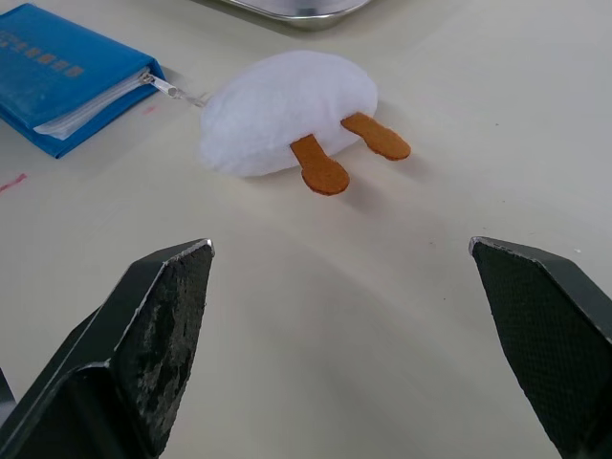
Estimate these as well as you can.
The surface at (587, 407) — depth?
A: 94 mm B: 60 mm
B
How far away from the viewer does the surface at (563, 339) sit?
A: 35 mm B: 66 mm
B
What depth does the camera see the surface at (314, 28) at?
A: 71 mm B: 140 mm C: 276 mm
C
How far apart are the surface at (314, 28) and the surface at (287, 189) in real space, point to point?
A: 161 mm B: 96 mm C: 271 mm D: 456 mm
A
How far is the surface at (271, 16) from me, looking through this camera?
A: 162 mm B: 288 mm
B
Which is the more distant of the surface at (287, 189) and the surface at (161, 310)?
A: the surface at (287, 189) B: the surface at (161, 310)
A
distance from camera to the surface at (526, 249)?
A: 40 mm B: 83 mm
B
